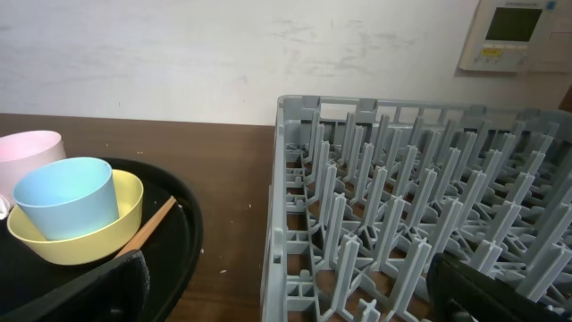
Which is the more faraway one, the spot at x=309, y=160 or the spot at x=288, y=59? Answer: I think the spot at x=288, y=59.
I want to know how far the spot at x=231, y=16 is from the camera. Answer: 20.6 inches, roughly.
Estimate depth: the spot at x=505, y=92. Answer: It's 23.1 inches away.
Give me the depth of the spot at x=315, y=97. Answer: 18.7 inches or so.
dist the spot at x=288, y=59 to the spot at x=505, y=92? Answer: Roughly 17.6 inches.
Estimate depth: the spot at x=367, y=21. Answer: 20.6 inches or so.
